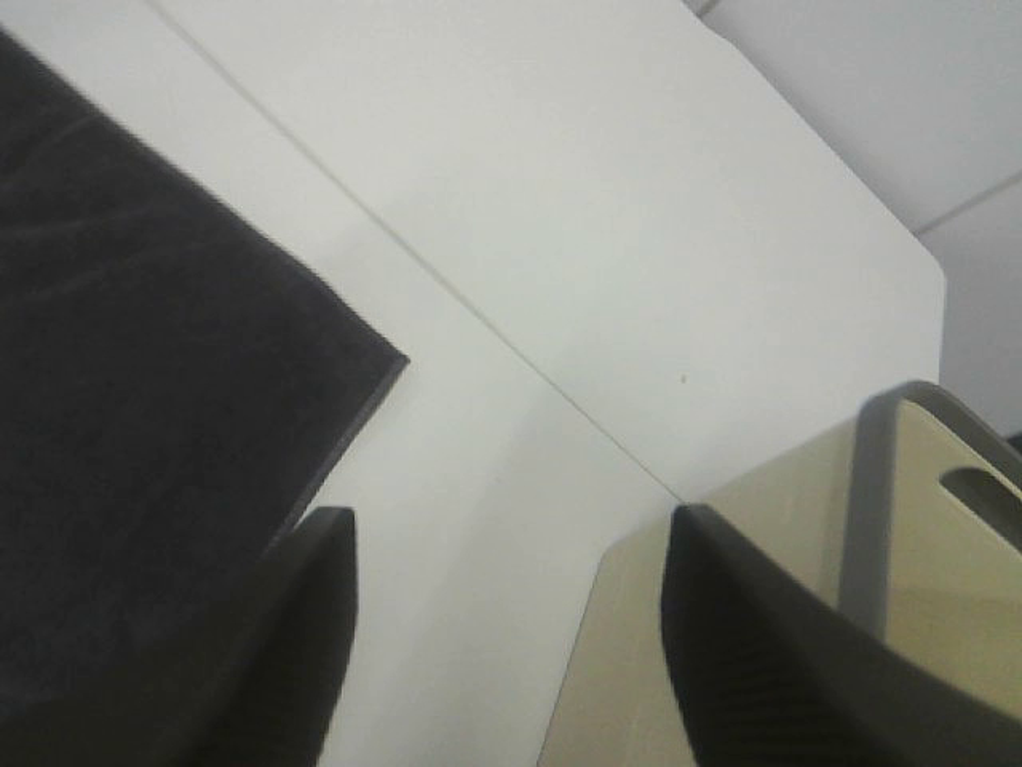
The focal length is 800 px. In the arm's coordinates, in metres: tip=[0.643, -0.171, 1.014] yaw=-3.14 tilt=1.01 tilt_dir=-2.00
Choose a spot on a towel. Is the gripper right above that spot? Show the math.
Towel: pixel (160, 400)
Going straight down, the gripper lands at: (109, 716)
Offset right in the image ~ -0.009 m, after correcting for the viewing angle (in raw pixels, the point is right of the landing spot)
Offset up in the image ~ 0.132 m
Image right, in the arm's axes = (cos(yaw), sin(yaw)) = (cos(-3.14), sin(-3.14)) = (-1.000, -0.002)
Image up, in the arm's axes = (-sin(yaw), cos(yaw)) = (0.002, -1.000)
Move = offset right * image right + offset up * image up = -0.009 * (-1.000, -0.002) + 0.132 * (0.002, -1.000) = (0.009, -0.132) m
New position = tip + move = (0.643, -0.171) + (0.009, -0.132) = (0.652, -0.303) m
Distance to move = sqrt(0.009**2 + (-0.132)**2) = 0.132 m
Lined up (within 0.02 m)? 0.132 >= 0.02, so no
